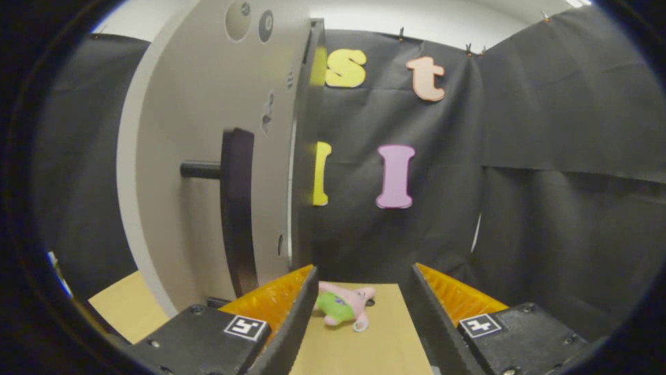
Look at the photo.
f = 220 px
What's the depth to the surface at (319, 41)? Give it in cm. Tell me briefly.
The distance between the lens and the surface at (319, 41) is 36.4 cm.

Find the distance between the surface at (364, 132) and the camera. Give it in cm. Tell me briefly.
The z-distance from the camera to the surface at (364, 132) is 89.2 cm.

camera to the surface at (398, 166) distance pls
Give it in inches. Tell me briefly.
In this image, the depth of the surface at (398, 166) is roughly 35.2 in.

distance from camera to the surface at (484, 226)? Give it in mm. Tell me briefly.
Relative to the camera, the surface at (484, 226) sits at a depth of 819 mm.

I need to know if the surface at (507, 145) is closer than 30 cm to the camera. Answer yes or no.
No.

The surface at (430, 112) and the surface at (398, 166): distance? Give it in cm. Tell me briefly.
Measured in 3D, the distance from the surface at (430, 112) to the surface at (398, 166) is 31.9 cm.

